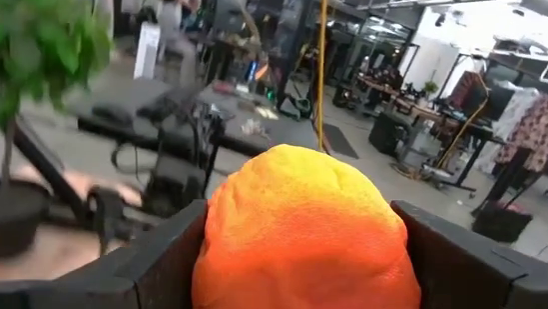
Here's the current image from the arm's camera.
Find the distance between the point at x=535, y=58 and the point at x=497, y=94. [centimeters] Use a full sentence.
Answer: The direct distance between the point at x=535, y=58 and the point at x=497, y=94 works out to 94.3 centimeters.
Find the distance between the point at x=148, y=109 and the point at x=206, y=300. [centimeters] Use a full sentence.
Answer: The direct distance between the point at x=148, y=109 and the point at x=206, y=300 works out to 104.8 centimeters.
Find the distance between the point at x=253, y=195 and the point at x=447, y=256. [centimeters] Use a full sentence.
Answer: The direct distance between the point at x=253, y=195 and the point at x=447, y=256 works out to 5.0 centimeters.
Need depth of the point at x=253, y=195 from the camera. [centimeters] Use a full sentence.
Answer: The range from the camera to the point at x=253, y=195 is 8.7 centimeters.
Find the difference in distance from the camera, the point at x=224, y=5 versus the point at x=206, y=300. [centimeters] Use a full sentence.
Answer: Compared with the point at x=206, y=300, the point at x=224, y=5 is farther from the lens by 336.4 centimeters.
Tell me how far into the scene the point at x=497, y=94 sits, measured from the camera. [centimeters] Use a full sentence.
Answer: In this image, the depth of the point at x=497, y=94 is roughly 389.9 centimeters.
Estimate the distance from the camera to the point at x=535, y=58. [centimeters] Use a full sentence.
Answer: In this image, the depth of the point at x=535, y=58 is roughly 421.3 centimeters.
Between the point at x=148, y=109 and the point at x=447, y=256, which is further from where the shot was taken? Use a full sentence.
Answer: Comparing the point at x=447, y=256 with the point at x=148, y=109, the object at greater depth is the point at x=148, y=109.
